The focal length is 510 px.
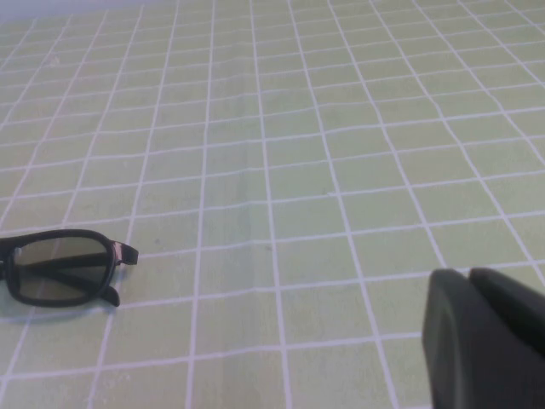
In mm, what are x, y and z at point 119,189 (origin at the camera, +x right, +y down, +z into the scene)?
(-122, -21, 417)

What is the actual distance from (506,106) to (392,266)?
221mm

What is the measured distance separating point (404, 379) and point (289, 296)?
0.275 feet

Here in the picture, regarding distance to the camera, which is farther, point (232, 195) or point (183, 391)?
point (232, 195)

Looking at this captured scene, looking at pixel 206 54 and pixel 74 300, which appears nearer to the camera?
pixel 74 300

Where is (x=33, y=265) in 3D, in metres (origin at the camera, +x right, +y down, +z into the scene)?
(-0.161, 0.034, 0.354)

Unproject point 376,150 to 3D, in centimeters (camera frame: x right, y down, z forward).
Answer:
(8.7, -5.4, 42.6)

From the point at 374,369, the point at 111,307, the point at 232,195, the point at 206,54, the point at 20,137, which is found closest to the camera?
the point at 374,369

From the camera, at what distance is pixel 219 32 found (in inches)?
25.25

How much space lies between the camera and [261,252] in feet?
1.15

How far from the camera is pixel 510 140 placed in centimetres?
41.9

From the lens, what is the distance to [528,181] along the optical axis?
0.38 m

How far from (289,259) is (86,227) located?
0.514 feet

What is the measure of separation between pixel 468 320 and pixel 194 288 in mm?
254

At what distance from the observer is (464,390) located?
7.2 centimetres

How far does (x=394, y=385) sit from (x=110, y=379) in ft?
0.50

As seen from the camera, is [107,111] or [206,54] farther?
[206,54]

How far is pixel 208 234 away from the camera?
36.8cm

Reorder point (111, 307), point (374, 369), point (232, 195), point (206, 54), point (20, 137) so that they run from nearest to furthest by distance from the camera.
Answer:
1. point (374, 369)
2. point (111, 307)
3. point (232, 195)
4. point (20, 137)
5. point (206, 54)

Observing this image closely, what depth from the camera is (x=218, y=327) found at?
30.6cm

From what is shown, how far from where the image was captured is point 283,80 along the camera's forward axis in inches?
20.99

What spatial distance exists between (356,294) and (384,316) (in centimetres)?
2.2

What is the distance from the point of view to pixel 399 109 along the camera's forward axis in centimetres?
47.0
